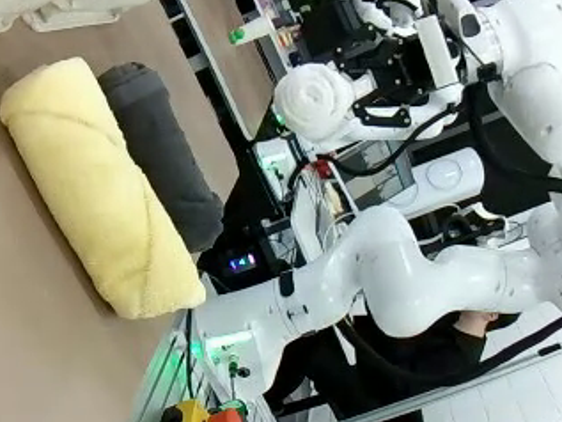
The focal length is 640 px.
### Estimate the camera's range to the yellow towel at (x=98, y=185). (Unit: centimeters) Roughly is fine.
About 46 cm.

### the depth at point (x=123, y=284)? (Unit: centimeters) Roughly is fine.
About 48 cm.

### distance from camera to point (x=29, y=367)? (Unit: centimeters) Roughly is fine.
About 38 cm.

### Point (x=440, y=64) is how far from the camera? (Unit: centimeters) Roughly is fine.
About 70 cm.

